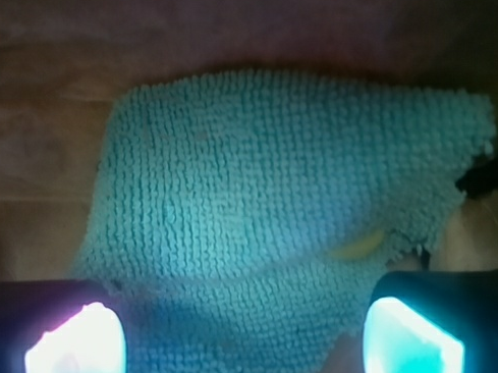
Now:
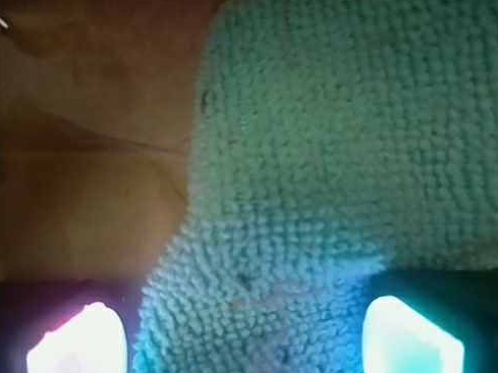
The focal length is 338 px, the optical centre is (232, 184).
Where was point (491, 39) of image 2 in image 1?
[259, 136]
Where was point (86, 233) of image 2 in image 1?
[34, 251]
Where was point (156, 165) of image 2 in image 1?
[81, 204]
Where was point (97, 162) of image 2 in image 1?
[40, 202]
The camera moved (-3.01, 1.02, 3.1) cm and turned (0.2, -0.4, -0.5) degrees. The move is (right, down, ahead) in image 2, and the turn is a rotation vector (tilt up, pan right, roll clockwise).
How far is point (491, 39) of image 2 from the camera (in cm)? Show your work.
In image 1: (259, 136)
Lens distortion: too large to triangulate
Depth by eye: about 4.4 cm
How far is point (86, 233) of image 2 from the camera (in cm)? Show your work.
In image 1: (34, 251)
Lens distortion: too large to triangulate
Depth by eye: about 7.3 cm
